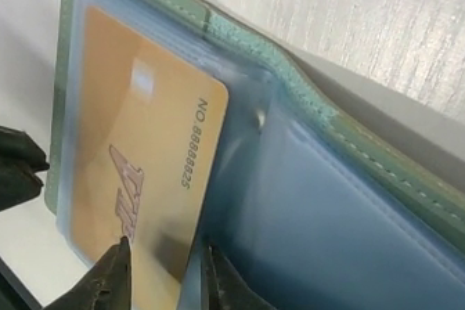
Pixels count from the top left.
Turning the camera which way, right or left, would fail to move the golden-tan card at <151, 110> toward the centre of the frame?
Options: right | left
right
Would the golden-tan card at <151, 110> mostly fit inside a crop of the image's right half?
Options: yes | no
no
